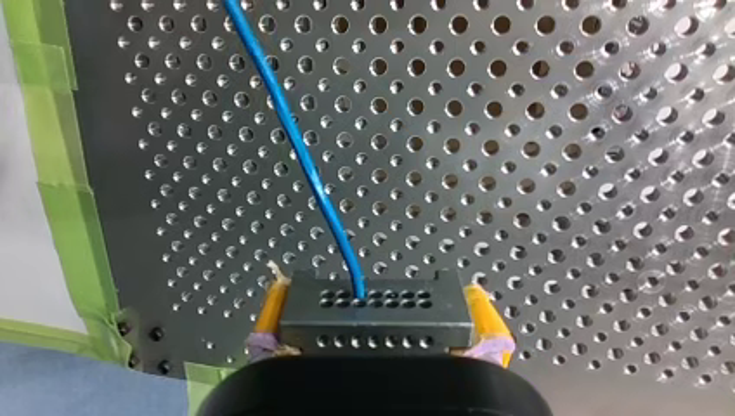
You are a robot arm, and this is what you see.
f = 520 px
excess range of the spot at pixel 117,210 relative to the spot at pixel 718,120 ... 107 millimetres
depth at the spot at pixel 581,153 ... 265 millimetres
closest between the spot at pixel 30,167 and the spot at pixel 538,188 ... The spot at pixel 538,188
depth reading for the spot at pixel 571,68 ... 250 millimetres
